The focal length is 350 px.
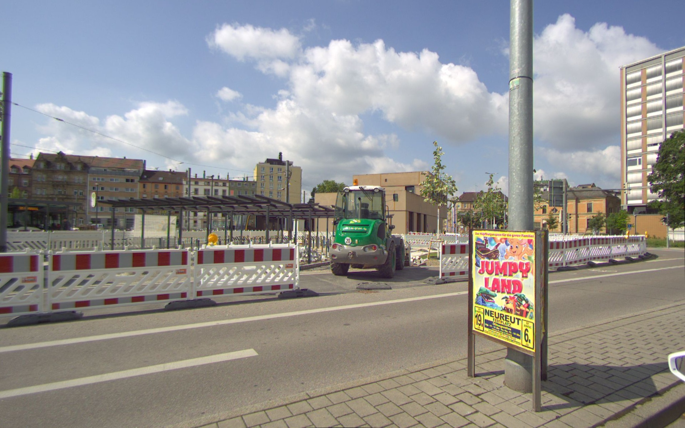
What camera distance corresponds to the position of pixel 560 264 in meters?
13.1

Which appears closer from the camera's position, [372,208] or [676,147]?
[372,208]

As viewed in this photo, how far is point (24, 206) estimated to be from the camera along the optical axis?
23459 millimetres

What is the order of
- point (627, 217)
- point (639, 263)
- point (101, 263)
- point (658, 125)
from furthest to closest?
point (658, 125) > point (627, 217) > point (639, 263) > point (101, 263)

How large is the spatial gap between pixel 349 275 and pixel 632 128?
3772 inches

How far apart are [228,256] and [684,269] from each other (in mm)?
14900

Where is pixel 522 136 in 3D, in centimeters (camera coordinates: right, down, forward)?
(145, -63, 287)

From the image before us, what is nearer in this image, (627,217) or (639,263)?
(639,263)

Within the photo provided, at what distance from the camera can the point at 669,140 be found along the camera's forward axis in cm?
5090

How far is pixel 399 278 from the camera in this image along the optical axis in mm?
9886

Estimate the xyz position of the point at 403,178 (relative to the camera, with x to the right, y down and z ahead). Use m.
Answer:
(6.63, -4.17, 39.82)

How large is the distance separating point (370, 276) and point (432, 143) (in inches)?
427

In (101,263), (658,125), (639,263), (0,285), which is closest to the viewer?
(101,263)

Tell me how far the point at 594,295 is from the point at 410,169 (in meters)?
32.8

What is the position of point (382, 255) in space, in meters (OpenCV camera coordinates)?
(1.06, 1.06, 9.97)

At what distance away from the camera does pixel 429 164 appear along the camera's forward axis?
18.6 meters

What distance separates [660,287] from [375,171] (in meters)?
33.8

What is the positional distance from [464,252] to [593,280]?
8.67 meters

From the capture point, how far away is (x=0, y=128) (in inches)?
530

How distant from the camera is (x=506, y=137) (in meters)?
2.88

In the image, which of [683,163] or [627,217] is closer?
[683,163]

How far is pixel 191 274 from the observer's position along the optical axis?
37.3 ft

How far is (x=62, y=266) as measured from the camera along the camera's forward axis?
5.73 m
